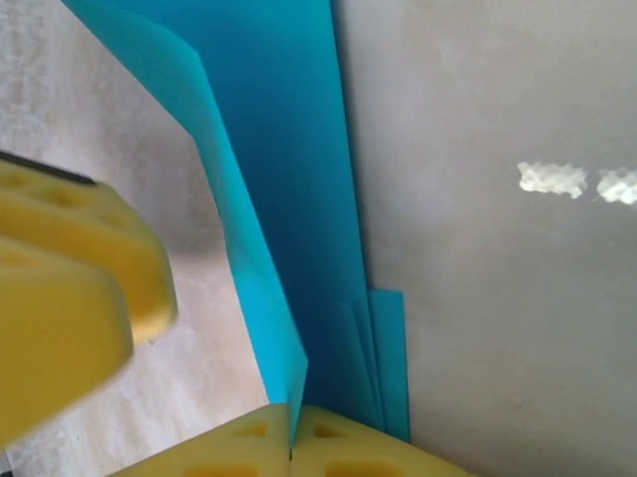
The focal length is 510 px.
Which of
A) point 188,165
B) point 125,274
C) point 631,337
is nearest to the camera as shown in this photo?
point 631,337

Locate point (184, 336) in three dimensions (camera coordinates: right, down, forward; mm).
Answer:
(-38, 28, 141)

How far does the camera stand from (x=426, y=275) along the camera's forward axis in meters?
0.077

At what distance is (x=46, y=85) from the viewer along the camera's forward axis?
0.234m

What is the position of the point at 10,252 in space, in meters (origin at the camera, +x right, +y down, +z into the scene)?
(-0.041, 0.002, 0.065)

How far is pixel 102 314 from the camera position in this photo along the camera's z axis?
0.217ft

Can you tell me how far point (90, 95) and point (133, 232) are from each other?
124 millimetres

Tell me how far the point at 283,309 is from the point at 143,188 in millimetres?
88

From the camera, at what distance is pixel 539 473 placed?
0.216ft

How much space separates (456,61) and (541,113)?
0.048 ft

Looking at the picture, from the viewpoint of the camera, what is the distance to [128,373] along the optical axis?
0.179m

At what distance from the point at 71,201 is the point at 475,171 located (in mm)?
73

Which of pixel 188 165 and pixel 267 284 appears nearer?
pixel 267 284

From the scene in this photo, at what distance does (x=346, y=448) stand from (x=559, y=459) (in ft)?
0.090

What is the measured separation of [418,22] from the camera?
0.074 metres

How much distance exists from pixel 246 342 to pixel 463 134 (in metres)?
0.070

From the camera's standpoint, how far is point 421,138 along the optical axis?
7.6 centimetres

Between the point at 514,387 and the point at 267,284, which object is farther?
the point at 267,284

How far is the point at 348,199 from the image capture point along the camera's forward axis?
0.084 meters

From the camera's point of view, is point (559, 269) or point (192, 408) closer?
point (559, 269)

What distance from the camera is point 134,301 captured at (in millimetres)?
82

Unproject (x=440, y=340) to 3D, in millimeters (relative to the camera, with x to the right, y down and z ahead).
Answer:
(18, 15, 76)

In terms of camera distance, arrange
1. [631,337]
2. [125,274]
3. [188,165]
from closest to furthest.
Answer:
1. [631,337]
2. [125,274]
3. [188,165]
